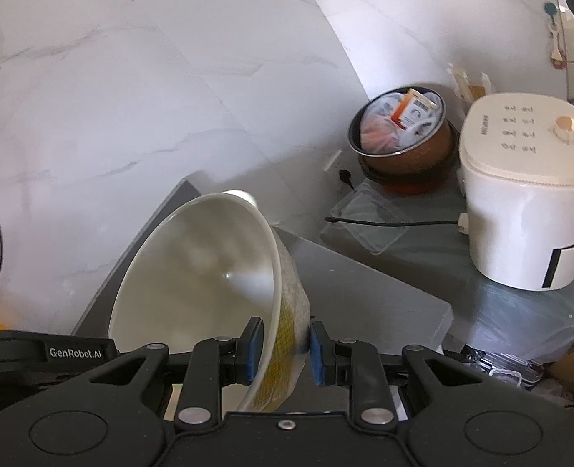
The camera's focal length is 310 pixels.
<question>Tell me the distance from the viewpoint to the grey counter located at <361, 297>. In centimeters, please. Leave out the unit.</question>
<answer>29.3</answer>
<question>Which one is less deep in the scene, pixel <71, 229> or pixel <405, 229>?</question>
<answer>pixel <71, 229></answer>
<question>Need to know the nearer one: pixel <319, 289> or pixel <453, 156>.</question>
<answer>pixel <319, 289></answer>
<question>Which is more close to camera, pixel <111, 51> or pixel <548, 184>?</question>
<answer>pixel <548, 184></answer>
<question>Estimate depth: pixel <156, 212>. In centimeters, please. Leave out the unit.</question>
<answer>56.6</answer>
<question>How far does the grey counter located at <361, 297> sit from pixel <156, 212> in centimeters? Leave out the unit.</question>
<answer>43.9</answer>
